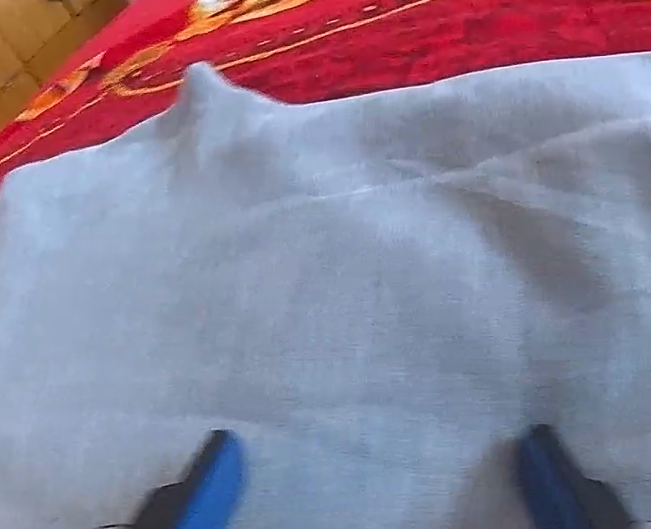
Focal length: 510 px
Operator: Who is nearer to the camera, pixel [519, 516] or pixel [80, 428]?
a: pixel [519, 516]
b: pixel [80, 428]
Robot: a
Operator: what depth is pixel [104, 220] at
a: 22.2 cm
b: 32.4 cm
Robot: a
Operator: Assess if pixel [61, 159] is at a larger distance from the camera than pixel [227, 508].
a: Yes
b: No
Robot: a
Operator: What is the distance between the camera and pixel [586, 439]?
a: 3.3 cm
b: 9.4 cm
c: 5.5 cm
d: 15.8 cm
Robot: b
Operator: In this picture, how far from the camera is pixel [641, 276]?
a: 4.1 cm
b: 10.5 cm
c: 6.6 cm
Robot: b
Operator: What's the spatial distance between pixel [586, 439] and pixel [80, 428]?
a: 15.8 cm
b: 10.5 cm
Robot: a
